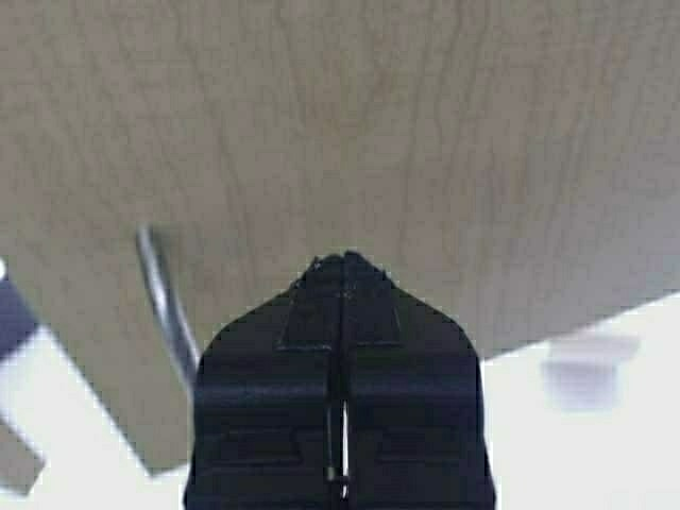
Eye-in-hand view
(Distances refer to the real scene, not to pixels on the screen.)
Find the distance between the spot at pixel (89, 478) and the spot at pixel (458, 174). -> 51.6 cm.
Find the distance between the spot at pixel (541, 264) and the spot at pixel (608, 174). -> 4.5 cm.
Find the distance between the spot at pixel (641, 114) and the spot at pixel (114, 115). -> 15.4 cm.
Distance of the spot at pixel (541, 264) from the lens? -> 25.9 cm.
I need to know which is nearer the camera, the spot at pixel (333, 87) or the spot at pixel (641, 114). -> The spot at pixel (333, 87).
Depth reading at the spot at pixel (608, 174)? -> 23.1 cm.
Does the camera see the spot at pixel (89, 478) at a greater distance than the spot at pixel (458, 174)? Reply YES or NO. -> YES.
